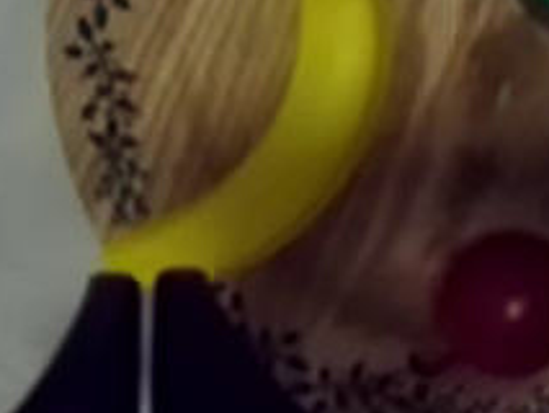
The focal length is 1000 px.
* **lens-to-spot at pixel <251, 205> distance:** 0.346 m.
* **camera-to-banana near <320, 96> distance:** 0.339 m.
* **depth order the spot at pixel <498, 272> vs the spot at pixel <109, 120> - farther:** The spot at pixel <109, 120>.
* **3D dist the banana near <320, 96> to the spot at pixel <251, 205>:** 0.044 m.
* **distance camera to the spot at pixel <539, 14>:** 0.353 m.
* **the spot at pixel <498, 225> range from camera:** 0.368 m.
